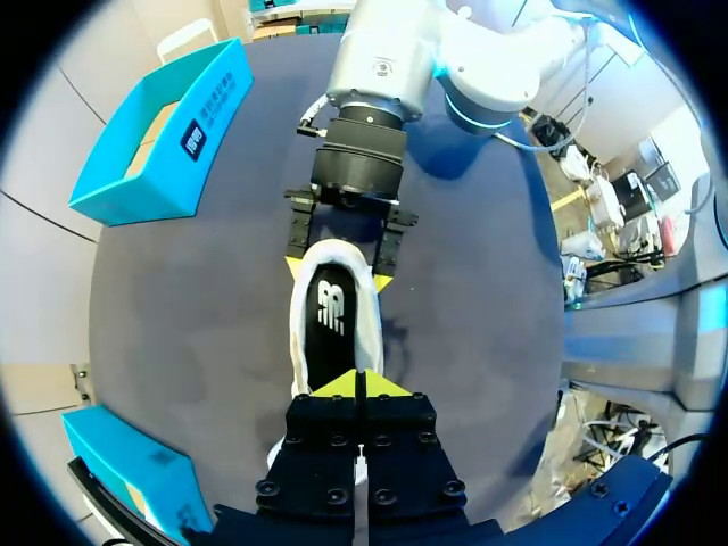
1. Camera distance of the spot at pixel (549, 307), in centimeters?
About 32 cm.
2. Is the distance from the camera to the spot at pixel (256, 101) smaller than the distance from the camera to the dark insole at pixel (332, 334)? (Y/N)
N.
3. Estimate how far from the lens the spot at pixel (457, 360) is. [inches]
About 12 in.
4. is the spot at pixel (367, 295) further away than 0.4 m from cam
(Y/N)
N.
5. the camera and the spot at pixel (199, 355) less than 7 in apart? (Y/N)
N.
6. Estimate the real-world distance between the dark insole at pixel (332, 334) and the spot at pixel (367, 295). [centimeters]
About 7 cm.
